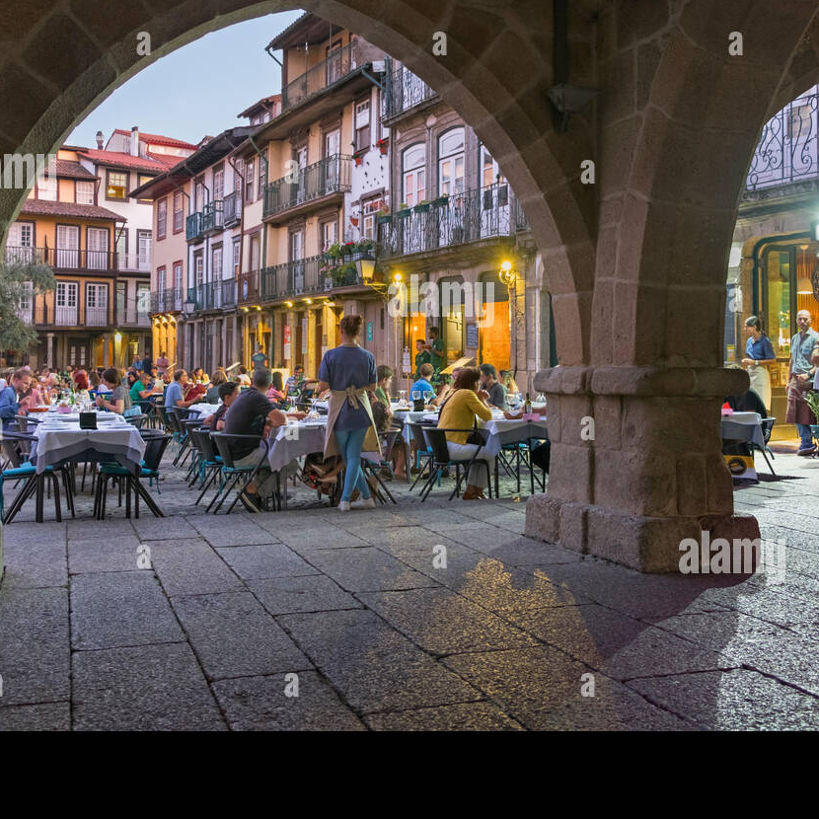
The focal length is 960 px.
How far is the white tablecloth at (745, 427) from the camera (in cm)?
765.6
